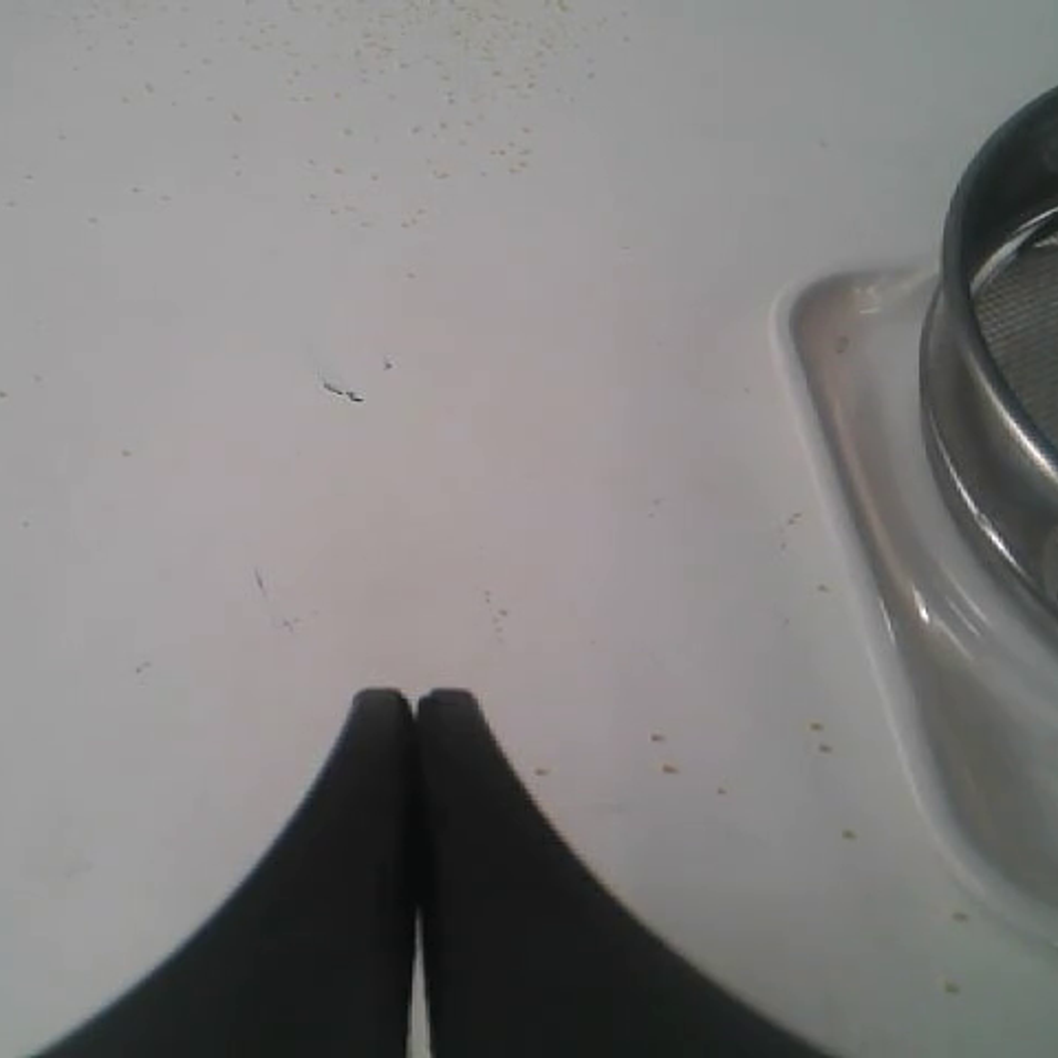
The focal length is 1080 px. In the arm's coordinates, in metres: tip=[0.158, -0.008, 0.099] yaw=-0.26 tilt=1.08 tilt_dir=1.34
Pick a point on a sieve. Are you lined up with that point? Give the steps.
Sieve: pixel (1019, 417)
Spot straight below the gripper: (435, 1038)
Gap right in the image ≈ 0.117 m
Gap up in the image ≈ 0.096 m
Image right, in the arm's axes = (cos(yaw), sin(yaw)) = (cos(-0.26), sin(-0.26)) = (0.966, -0.257)
Image up, in the arm's axes = (-sin(yaw), cos(yaw)) = (0.257, 0.966)
Move = gap right · image right + gap up · image up = 0.117 · (0.966, -0.257) + 0.096 · (0.257, 0.966) = (0.138, 0.063) m
Goal = tip + move = (0.158, -0.008) + (0.138, 0.063) = (0.296, 0.055) m
Length of the move = √(0.138² + 0.063²) = 0.152 m
Lined up (within 0.02 m)? 0.152 ≥ 0.02, so no
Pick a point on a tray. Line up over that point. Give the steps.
Tray: pixel (862, 508)
Spot straight below the gripper: (435, 1038)
Gap right in the image ≈ 0.107 m
Gap up in the image ≈ 0.116 m
Image right, in the arm's axes = (cos(yaw), sin(yaw)) = (cos(-0.26), sin(-0.26)) = (0.966, -0.257)
Image up, in the arm's axes = (-sin(yaw), cos(yaw)) = (0.257, 0.966)
Move = gap right · image right + gap up · image up = 0.107 · (0.966, -0.257) + 0.116 · (0.257, 0.966) = (0.133, 0.085) m
Goal = tip + move = (0.158, -0.008) + (0.133, 0.085) = (0.291, 0.077) m
Length of the move = √(0.133² + 0.085²) = 0.158 m
Lined up before moving (within 0.02 m)? 0.158 ≥ 0.02, so no
